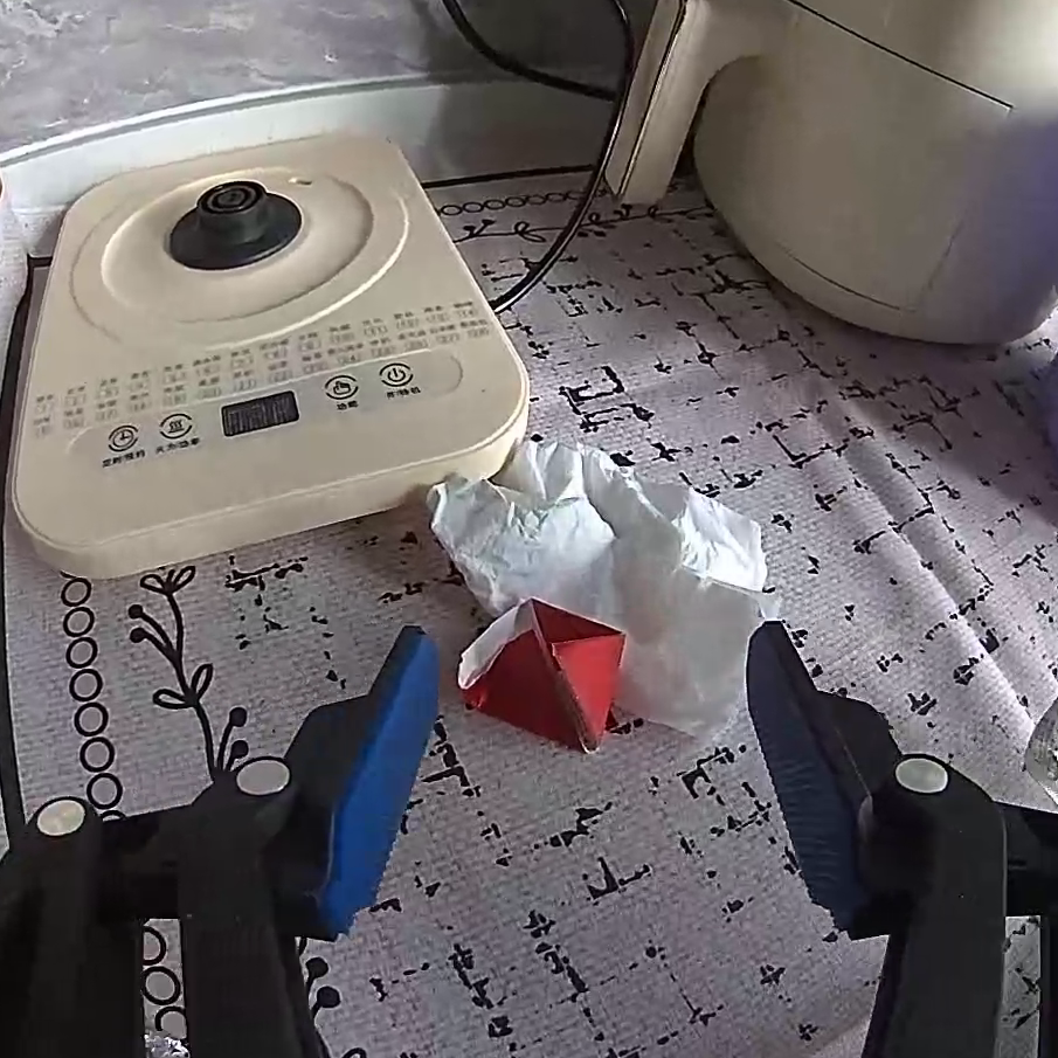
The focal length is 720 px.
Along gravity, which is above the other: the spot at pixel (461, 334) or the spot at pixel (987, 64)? spot at pixel (987, 64)
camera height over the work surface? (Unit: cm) 18.3
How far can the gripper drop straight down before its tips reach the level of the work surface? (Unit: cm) 6.4
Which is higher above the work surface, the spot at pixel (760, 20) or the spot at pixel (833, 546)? spot at pixel (760, 20)
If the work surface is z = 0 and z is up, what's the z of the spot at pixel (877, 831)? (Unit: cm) 10.9
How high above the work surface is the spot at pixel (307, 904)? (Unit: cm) 10.1
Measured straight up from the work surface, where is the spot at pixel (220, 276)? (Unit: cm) 2.8
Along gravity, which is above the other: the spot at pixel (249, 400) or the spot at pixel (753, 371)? spot at pixel (249, 400)
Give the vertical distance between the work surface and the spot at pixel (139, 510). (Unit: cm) 2.8
